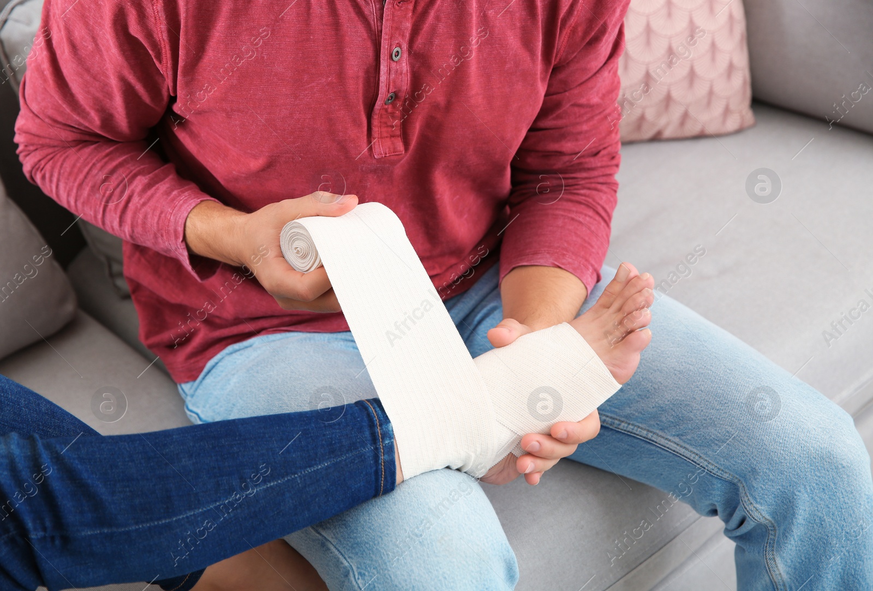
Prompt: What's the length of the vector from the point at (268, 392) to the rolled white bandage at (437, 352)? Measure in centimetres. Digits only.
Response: 17.8

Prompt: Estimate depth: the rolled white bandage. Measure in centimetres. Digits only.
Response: 80.9

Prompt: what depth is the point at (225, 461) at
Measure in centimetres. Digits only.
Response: 75.6

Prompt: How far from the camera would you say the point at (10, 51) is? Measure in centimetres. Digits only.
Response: 102.6

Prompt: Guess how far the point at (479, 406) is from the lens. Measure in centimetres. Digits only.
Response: 79.4

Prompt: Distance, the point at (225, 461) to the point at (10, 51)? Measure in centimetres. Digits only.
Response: 58.7

